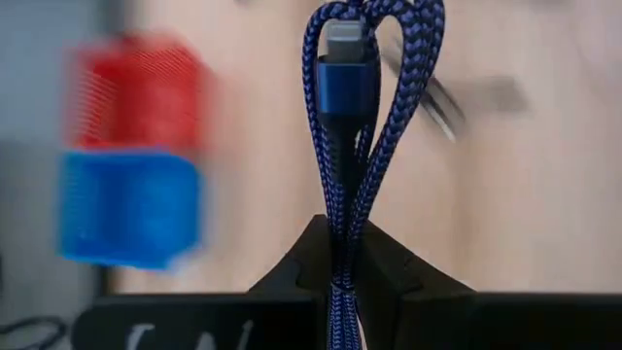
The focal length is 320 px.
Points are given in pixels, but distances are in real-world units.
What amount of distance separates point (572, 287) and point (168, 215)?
0.392 m

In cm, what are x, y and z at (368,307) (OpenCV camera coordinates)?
(1.4, 3.3, 8.0)

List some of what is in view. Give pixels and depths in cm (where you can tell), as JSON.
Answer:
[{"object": "blue-sleeved connector", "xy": [346, 72], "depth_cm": 7.1}, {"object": "dark blue braided cable", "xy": [362, 116]}]

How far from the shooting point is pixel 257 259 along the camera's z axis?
1.085ft

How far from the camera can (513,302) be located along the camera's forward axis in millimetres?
35

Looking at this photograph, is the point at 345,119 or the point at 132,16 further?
the point at 132,16

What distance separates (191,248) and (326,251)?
27.0 centimetres

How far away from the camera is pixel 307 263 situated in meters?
0.070

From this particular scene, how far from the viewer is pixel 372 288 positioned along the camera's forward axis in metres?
0.075

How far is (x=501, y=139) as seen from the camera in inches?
10.40

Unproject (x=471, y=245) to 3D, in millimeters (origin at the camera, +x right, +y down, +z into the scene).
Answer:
(134, 57, 264)

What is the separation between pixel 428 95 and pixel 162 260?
1.000 feet

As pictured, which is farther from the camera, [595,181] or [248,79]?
[248,79]

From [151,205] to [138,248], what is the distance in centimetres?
5.4

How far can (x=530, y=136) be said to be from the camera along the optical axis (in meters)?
0.257

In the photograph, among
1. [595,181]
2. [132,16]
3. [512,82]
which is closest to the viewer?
[595,181]

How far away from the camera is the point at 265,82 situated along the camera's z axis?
1.149 feet

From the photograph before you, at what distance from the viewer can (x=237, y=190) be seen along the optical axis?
347mm
